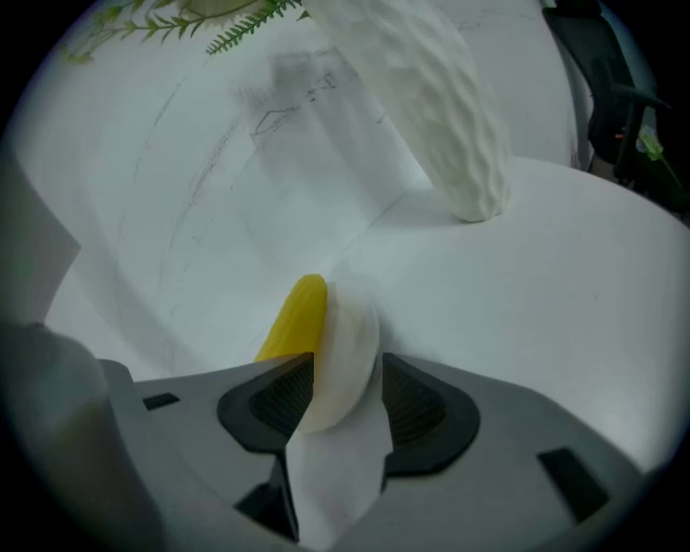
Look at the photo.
Input: Checking: how far is the spot at pixel column 318, row 148 from my camera right now? Round it. Don't use digits.
Output: seventeen centimetres
Input: Is the spot at pixel column 391, row 416 or is the spot at pixel column 404, row 263 the farther one from the camera?
Output: the spot at pixel column 404, row 263
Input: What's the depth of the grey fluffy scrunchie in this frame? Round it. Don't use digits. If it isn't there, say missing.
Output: missing
Input: Point to the white plate. If it isn't there, say missing.
Output: column 348, row 334
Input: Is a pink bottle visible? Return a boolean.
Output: false
Input: Where in the image can you see a yellow corn? If it isn't there, say missing.
Output: column 294, row 318
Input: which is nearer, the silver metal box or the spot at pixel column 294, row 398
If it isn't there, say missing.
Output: missing
